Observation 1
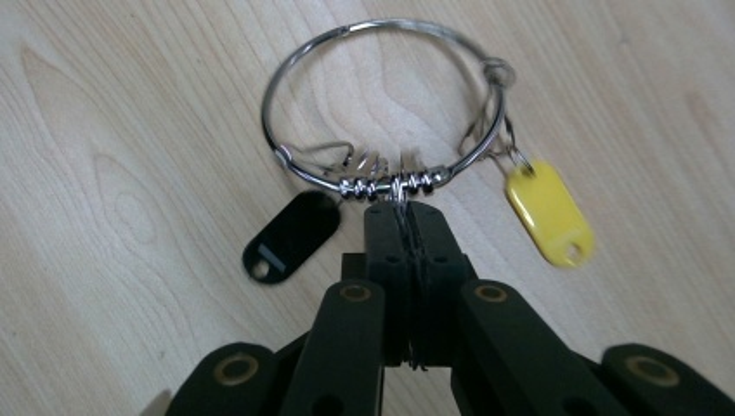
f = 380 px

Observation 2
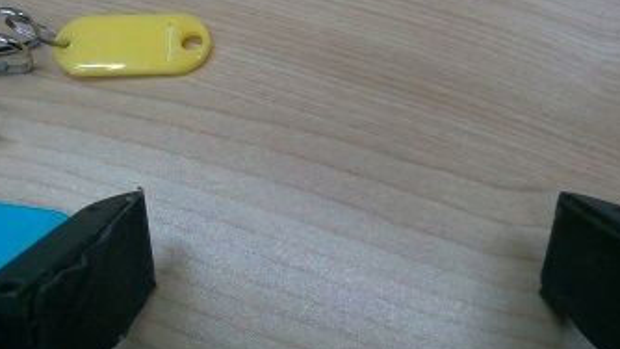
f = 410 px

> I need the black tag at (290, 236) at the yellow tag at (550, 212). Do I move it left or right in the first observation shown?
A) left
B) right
B)
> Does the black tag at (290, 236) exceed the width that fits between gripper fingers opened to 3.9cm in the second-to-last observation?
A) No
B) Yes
A)
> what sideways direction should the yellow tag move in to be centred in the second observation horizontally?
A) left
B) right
B)
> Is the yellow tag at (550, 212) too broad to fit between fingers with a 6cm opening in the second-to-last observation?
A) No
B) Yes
A)
